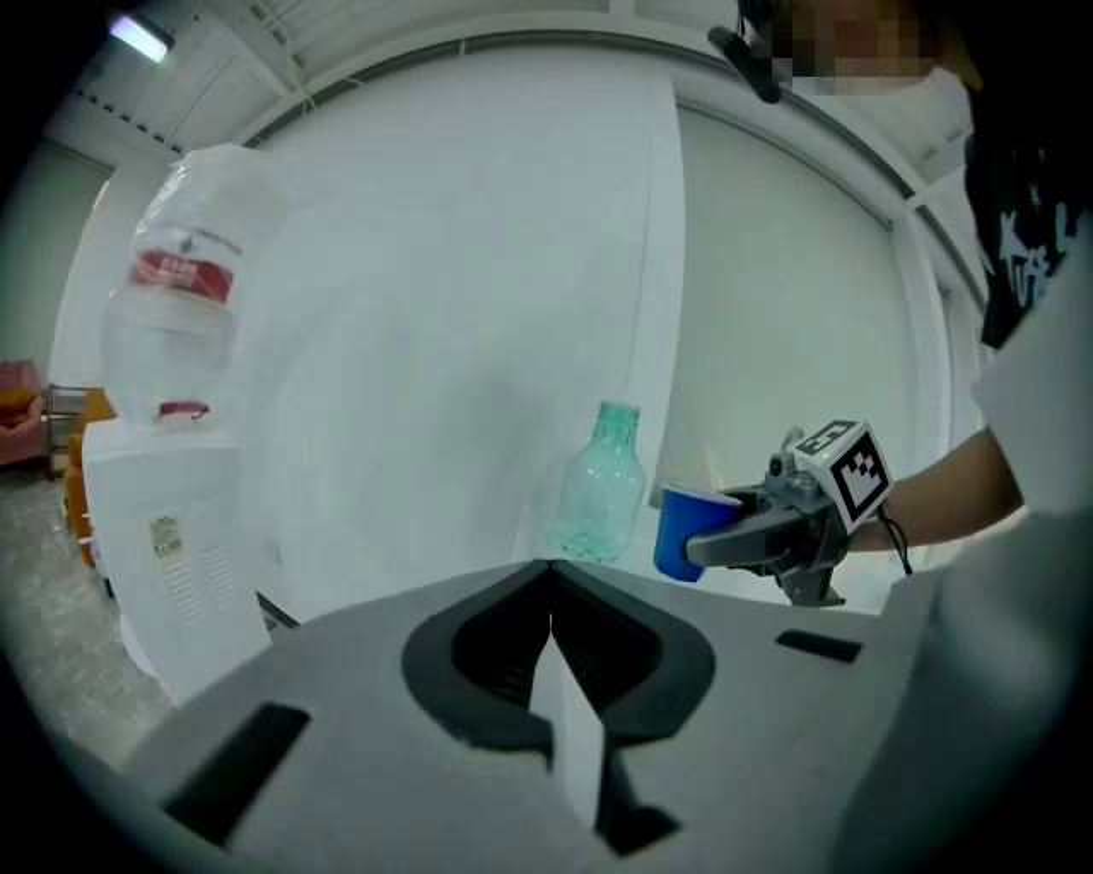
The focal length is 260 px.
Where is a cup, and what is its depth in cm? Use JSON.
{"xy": [689, 511], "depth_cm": 18.7}
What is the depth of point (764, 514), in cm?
16.5
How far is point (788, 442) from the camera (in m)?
0.41
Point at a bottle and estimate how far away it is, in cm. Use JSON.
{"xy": [605, 478], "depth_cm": 36.0}
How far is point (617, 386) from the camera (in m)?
0.50
